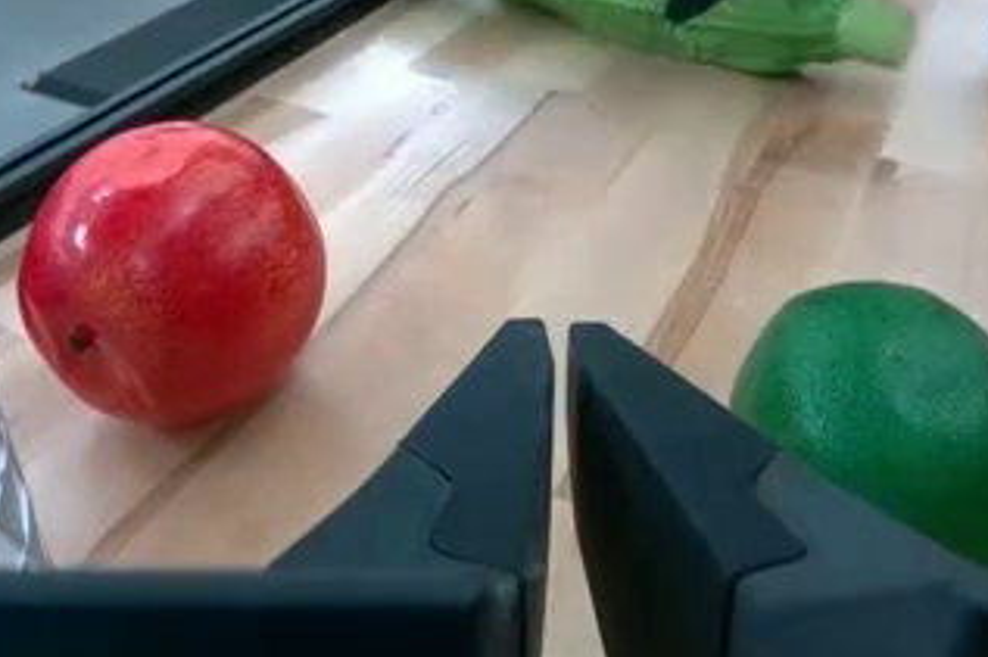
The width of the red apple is 7.8 cm.
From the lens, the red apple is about 25.0 cm away.
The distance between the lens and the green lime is 19.9 cm.
